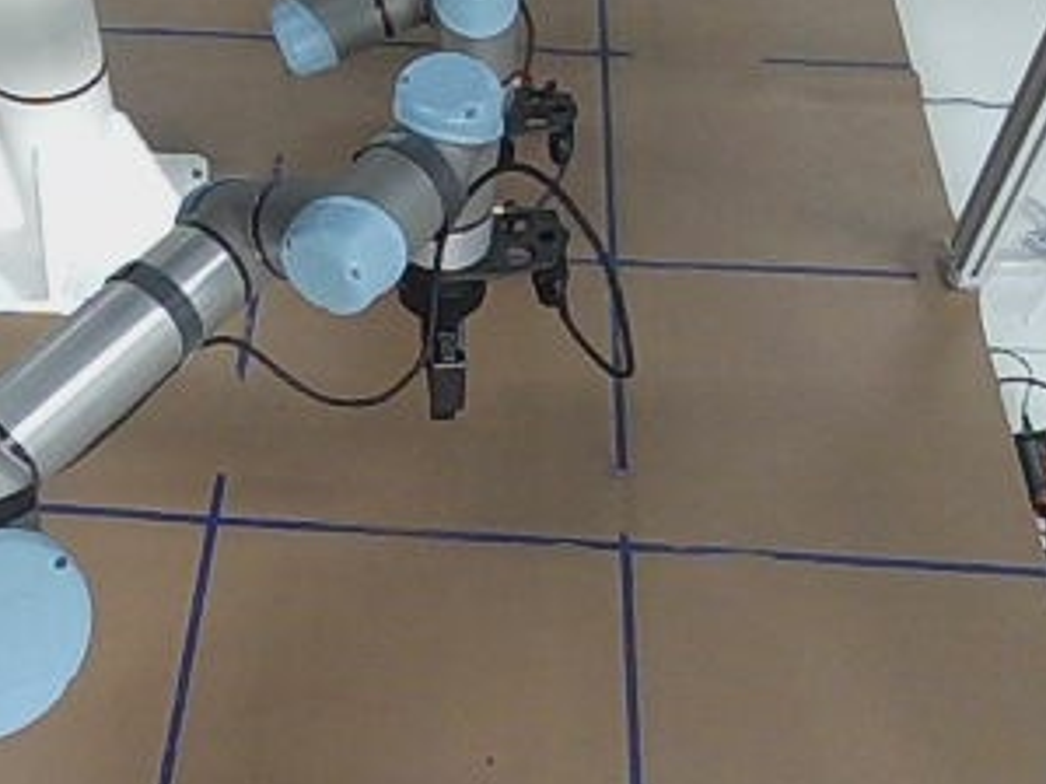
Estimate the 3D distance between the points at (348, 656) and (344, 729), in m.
0.07
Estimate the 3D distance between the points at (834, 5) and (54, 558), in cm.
155.1
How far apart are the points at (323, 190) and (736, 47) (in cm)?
106.5
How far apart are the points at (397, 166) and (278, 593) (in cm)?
45.7
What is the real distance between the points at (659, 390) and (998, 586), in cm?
38.1
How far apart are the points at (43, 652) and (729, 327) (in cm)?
95.8
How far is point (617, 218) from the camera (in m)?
1.51
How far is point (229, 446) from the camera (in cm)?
130.8
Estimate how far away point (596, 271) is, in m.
1.46
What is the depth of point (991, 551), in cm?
123.3
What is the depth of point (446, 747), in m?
1.11
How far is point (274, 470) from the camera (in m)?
1.29
